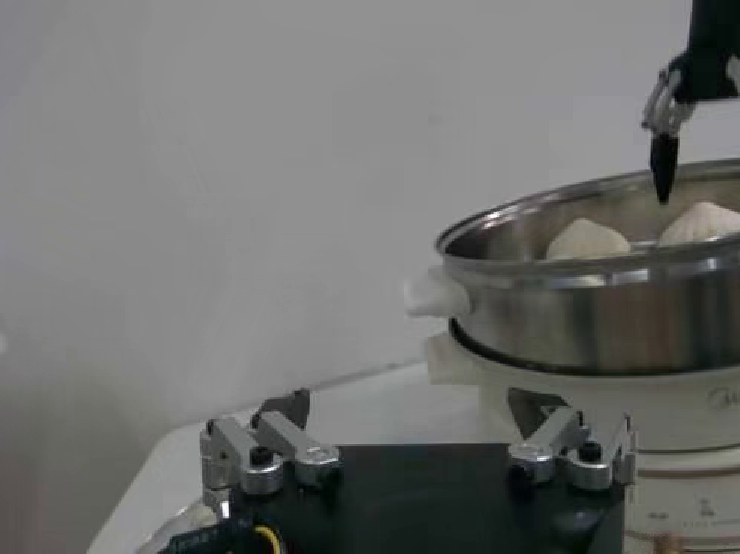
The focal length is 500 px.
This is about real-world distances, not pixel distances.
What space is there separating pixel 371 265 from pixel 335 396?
7.41 inches

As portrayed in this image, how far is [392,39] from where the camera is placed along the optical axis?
0.630 m

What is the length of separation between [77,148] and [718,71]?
2.290 ft

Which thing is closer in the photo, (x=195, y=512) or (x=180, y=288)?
(x=195, y=512)

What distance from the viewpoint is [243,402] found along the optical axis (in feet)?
2.391

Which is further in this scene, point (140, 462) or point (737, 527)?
point (140, 462)

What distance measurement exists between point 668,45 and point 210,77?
1.982 feet

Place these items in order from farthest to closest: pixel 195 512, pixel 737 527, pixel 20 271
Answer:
1. pixel 20 271
2. pixel 195 512
3. pixel 737 527

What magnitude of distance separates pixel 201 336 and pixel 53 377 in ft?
0.713

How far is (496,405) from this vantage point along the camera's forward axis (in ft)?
1.200

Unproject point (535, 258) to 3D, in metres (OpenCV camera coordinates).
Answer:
(0.174, -0.020, 0.515)

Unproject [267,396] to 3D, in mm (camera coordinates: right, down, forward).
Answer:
(-150, 176, 729)

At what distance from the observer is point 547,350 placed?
30.6 centimetres

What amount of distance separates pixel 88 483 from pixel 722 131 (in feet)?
3.459

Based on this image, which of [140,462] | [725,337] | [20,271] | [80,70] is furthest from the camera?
[140,462]

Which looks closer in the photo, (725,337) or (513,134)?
(725,337)

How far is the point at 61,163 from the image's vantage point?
2.118 feet

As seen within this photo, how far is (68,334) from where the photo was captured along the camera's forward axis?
69.5 centimetres

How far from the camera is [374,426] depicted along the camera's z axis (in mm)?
585

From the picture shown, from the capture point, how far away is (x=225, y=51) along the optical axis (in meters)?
0.625

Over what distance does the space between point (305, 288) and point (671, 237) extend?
1.485 feet

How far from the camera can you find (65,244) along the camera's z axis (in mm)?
668

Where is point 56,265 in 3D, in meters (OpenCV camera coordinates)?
(-0.421, -0.015, 0.674)
